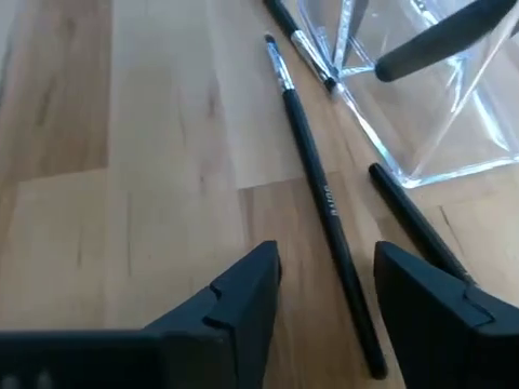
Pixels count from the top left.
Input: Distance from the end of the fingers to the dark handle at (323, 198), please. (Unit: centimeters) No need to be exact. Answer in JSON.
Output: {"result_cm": 2}
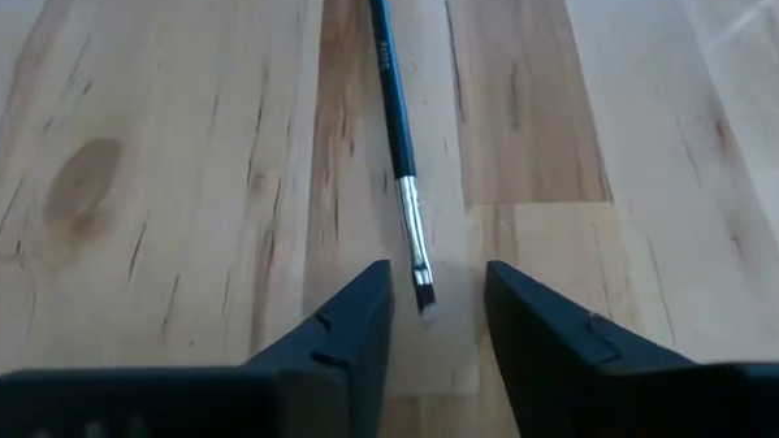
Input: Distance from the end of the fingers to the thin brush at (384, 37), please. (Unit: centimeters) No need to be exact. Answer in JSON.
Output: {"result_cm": 7}
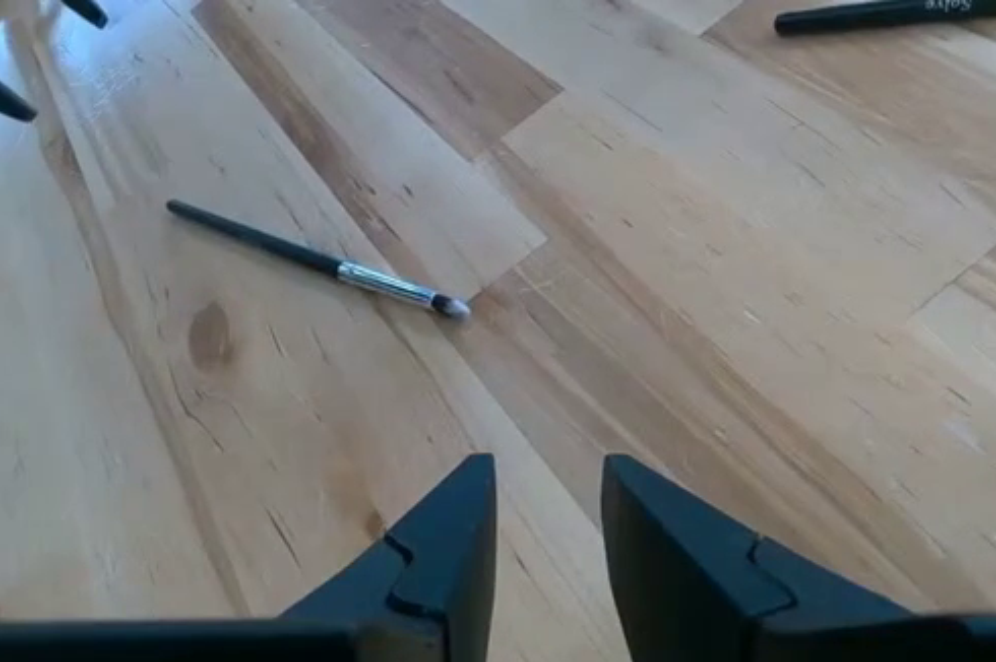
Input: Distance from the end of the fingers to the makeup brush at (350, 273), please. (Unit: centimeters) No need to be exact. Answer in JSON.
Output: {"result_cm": 14}
